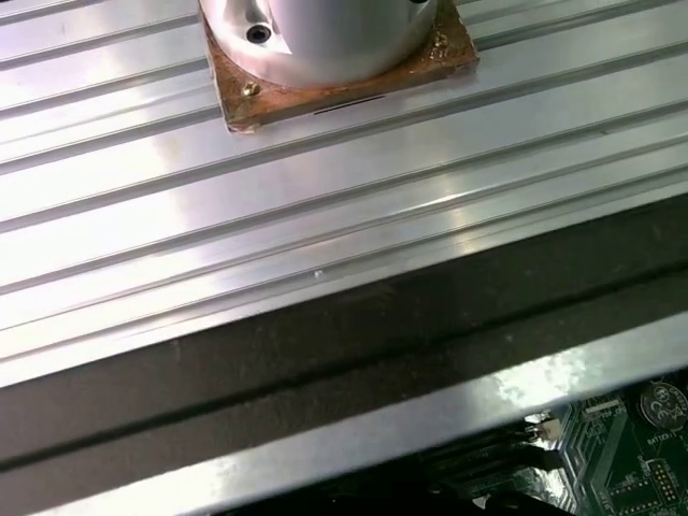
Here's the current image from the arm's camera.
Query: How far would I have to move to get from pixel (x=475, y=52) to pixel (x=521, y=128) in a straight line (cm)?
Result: Estimated: 5.5 cm.
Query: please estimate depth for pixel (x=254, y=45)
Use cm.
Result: Maybe 23.8 cm.
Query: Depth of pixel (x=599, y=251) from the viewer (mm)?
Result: 48 mm from the camera.
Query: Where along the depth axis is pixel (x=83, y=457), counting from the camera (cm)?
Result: Somewhere near 4.4 cm.
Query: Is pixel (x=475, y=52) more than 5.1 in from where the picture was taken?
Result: yes
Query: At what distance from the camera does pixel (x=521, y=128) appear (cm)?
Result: 25.1 cm or so.
